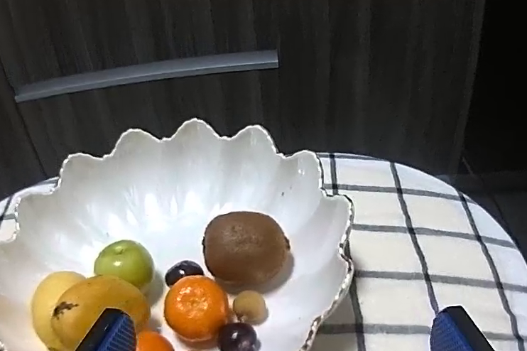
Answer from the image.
> To touch the kiwi and then the green apple, should the gripper travel to the right or left?
left
> To slide the green apple until it touches the kiwi, which way, right or left, must the green apple be pushed as seen in the image?
right
